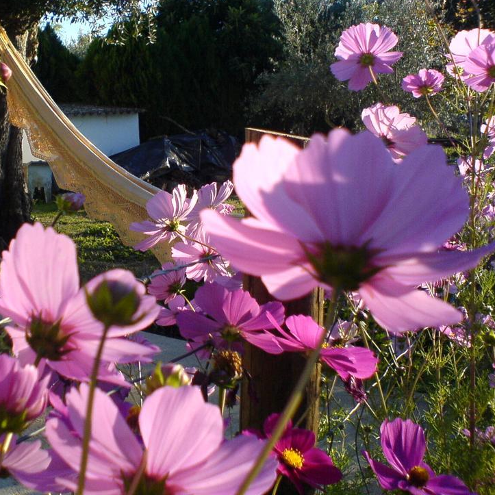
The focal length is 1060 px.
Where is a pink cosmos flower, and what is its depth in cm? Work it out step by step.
Location: (349, 224)
Edges: (204, 211), (485, 254)
Size in the image = √((485 - 204)² + (254 - 211)²) = 284 px
True size ≈ 7.5 cm
Distance from the camera = focal length · true size / size in the image = 1060 · 7.5 / 284 = 28.0 cm
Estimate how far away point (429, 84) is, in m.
0.404
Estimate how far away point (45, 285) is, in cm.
28.0
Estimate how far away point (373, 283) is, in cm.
27.9
